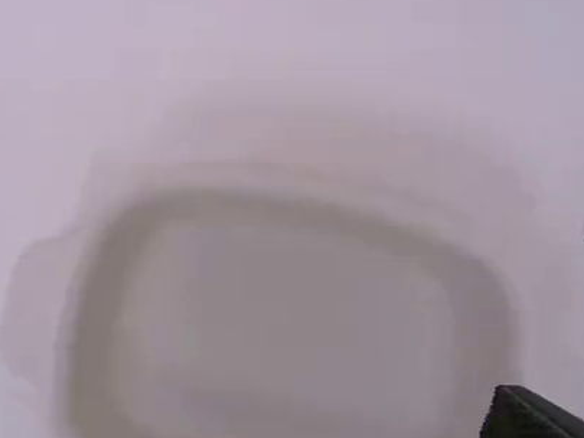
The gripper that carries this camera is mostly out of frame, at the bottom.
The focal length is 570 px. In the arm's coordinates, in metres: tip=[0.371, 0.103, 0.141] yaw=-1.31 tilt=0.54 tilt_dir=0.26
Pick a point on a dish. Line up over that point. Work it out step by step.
Dish: at (268, 337)
Spot straight below the gripper: (232, 322)
Offset right in the picture ≈ 0.018 m
Offset up in the picture ≈ -0.008 m
Picture right, in the arm's axes = (cos(yaw), sin(yaw)) = (cos(-1.31), sin(-1.31)) = (0.258, -0.966)
Picture up, in the arm's axes = (-sin(yaw), cos(yaw)) = (0.966, 0.258)
Move = offset right × picture right + offset up × picture up = 0.018 × (0.258, -0.966) + (-0.008) × (0.966, 0.258) = (-0.003, -0.019) m
Target = tip + move = (0.371, 0.103) + (-0.003, -0.019) = (0.368, 0.084) m
Length of the move = √((-0.003)² + (-0.019)²) = 0.019 m
Lined up before moving (within 0.02 m)? 0.019 < 0.02, so yes
